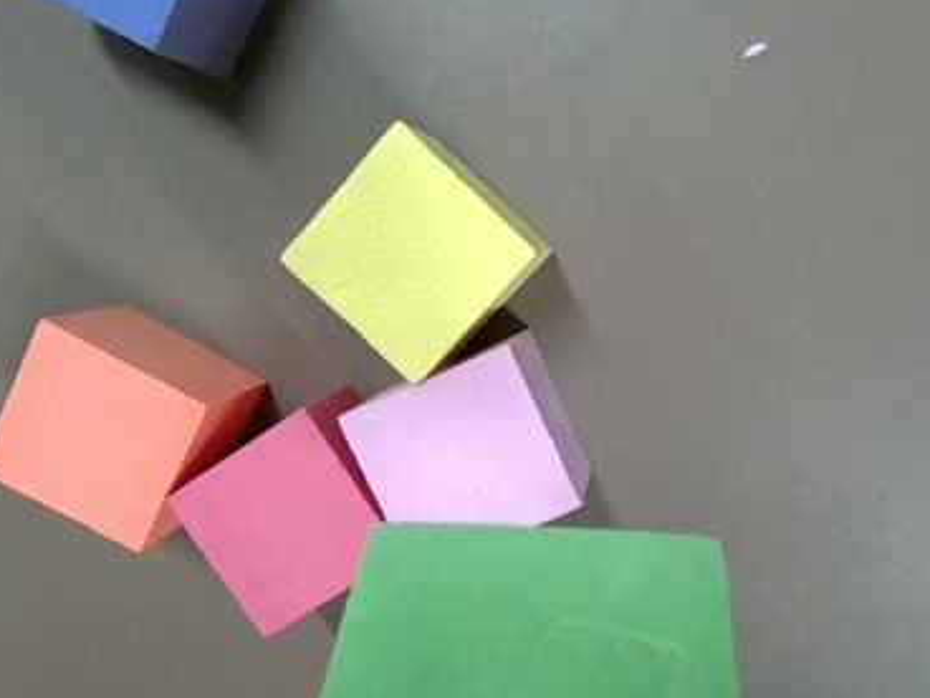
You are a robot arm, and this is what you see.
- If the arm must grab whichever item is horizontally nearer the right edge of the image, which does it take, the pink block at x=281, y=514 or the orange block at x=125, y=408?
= the pink block
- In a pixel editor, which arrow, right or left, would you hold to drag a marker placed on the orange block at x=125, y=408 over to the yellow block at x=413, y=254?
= right
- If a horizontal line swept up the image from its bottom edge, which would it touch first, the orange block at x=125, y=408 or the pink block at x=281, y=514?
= the pink block
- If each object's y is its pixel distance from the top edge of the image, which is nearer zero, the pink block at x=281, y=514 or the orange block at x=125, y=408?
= the orange block
